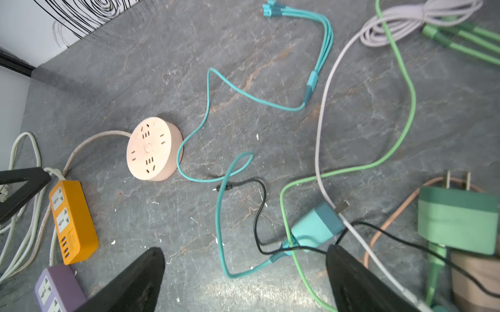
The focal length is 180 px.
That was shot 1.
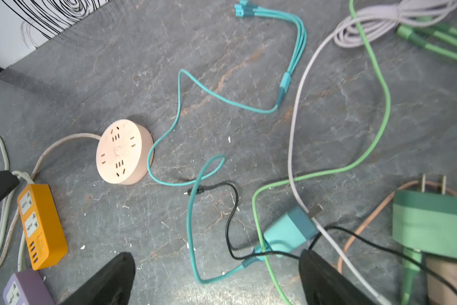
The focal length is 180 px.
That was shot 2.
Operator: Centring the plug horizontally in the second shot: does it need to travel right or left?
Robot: right
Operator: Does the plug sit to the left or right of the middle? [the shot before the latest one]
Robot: left
